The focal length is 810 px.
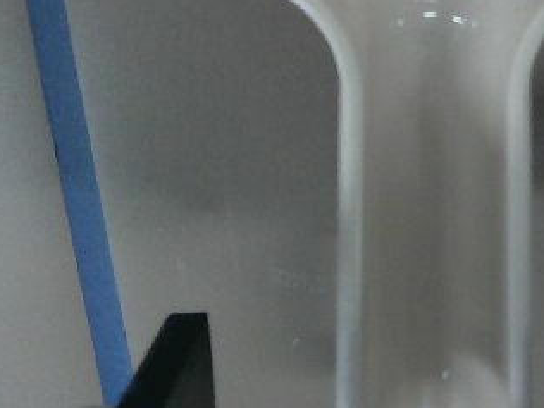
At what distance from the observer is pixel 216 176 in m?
0.21

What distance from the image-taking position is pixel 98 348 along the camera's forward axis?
0.761 ft

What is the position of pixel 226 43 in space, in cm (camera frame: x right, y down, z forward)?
(-1.1, -3.9, 19.7)

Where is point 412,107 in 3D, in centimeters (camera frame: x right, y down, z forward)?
(2.5, -1.8, 14.5)

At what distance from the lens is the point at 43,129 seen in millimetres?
214

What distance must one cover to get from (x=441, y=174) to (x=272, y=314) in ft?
0.28

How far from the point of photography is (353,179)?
147 mm

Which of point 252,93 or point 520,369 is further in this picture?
point 252,93

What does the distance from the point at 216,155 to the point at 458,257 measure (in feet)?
0.26

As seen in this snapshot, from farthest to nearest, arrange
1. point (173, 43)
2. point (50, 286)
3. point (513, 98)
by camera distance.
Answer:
point (50, 286) → point (173, 43) → point (513, 98)

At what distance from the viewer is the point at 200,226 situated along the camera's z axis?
0.702ft

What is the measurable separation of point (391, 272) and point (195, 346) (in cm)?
3.8

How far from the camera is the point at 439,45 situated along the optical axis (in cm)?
14.2

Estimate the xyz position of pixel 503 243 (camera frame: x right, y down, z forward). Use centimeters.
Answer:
(4.2, 0.7, 14.3)

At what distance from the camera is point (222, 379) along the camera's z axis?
0.745ft

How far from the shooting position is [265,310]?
0.22 meters

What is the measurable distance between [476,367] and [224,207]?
0.09m

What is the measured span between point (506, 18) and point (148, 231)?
0.12 metres

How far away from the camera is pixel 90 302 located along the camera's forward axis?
0.23 meters

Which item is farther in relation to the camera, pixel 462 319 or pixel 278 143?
pixel 278 143

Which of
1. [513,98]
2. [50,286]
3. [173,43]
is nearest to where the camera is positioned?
[513,98]

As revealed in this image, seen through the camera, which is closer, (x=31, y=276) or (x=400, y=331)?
(x=400, y=331)

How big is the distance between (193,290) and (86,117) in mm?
52
